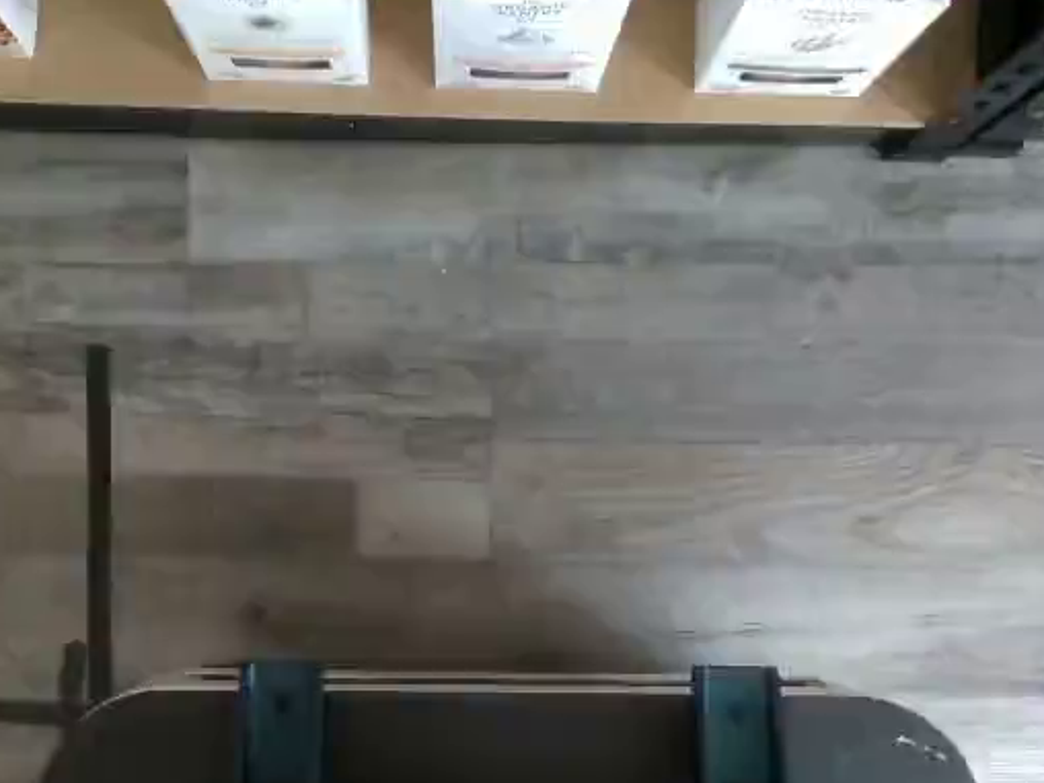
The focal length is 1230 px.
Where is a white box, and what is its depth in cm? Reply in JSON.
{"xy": [818, 33], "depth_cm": 79.5}
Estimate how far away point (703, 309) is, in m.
1.00
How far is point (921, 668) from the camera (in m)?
1.00
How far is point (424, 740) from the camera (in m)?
0.65
